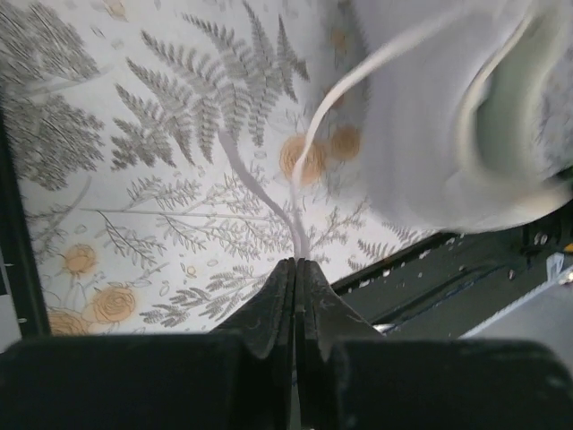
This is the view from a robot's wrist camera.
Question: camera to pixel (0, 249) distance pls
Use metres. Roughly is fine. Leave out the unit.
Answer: 0.23

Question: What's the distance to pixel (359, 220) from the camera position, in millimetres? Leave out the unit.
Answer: 342

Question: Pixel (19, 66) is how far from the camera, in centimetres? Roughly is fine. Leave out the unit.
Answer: 23

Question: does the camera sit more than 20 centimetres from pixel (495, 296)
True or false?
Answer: True

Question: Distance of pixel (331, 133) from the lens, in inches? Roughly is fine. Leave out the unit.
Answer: 12

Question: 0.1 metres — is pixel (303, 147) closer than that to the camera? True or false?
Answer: False

